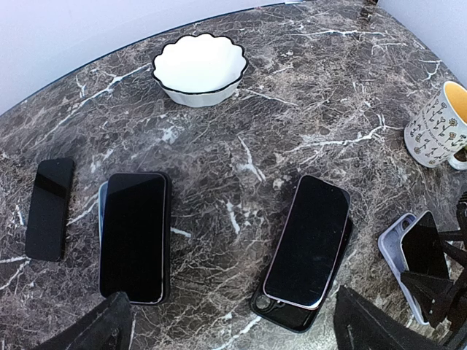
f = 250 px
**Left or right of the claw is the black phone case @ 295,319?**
right

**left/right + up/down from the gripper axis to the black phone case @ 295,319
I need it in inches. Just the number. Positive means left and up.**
-2.8, -6.0

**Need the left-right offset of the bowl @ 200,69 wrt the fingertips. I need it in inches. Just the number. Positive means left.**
1.9

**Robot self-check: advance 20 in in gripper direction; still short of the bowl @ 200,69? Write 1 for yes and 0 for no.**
0

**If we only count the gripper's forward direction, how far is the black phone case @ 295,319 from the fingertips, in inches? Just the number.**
3.6

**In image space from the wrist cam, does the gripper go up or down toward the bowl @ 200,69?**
up

